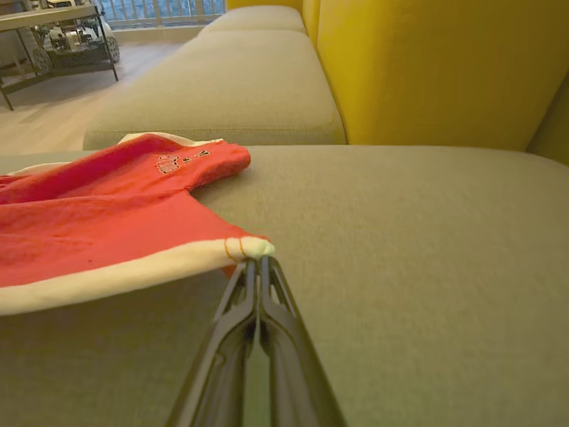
| farther from viewpoint the surface at (x=8, y=53) vs the surface at (x=417, y=332) | The surface at (x=8, y=53) |
| less depth (the surface at (x=118, y=330) vs the surface at (x=405, y=15)) | The surface at (x=118, y=330) |
| depth of the surface at (x=65, y=322) | 20.1 cm |
| depth reading for the surface at (x=379, y=399) | 17.5 cm |
| depth reading for the surface at (x=373, y=371) | 18.7 cm |
